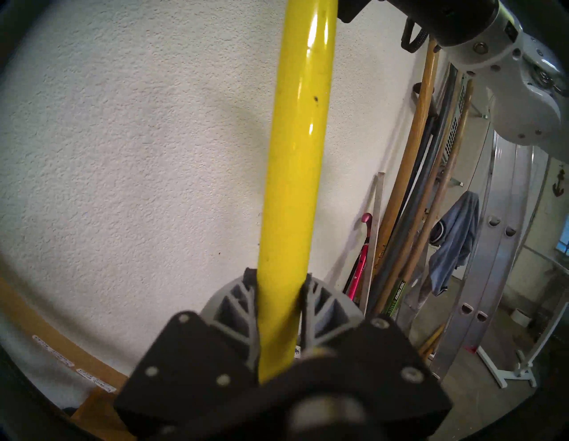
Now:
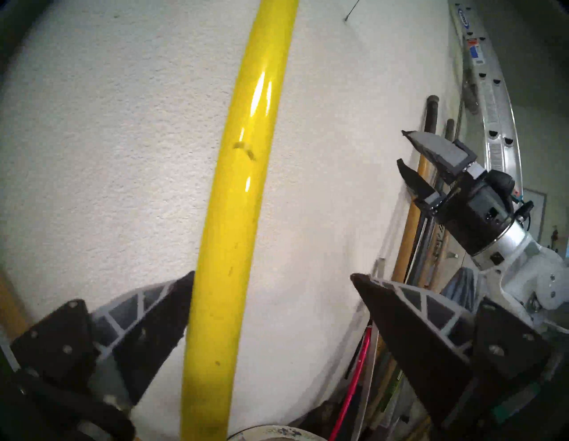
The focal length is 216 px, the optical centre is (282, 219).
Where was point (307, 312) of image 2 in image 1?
hidden
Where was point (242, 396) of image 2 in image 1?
hidden
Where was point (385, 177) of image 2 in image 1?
[386, 76]
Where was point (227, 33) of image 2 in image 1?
out of view
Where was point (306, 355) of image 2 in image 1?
hidden
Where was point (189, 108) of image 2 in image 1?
out of view
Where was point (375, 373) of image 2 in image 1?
[372, 292]
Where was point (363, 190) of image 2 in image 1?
[359, 86]
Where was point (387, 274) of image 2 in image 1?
[387, 193]
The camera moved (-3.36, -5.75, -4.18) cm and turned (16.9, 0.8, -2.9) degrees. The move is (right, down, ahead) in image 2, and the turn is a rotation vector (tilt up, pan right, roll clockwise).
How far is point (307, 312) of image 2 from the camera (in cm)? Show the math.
Match in image 1: hidden, so can't triangulate
Depth ≈ 45.2 cm
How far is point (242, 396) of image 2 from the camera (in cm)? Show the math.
Match in image 1: hidden, so can't triangulate
Depth ≈ 37.9 cm
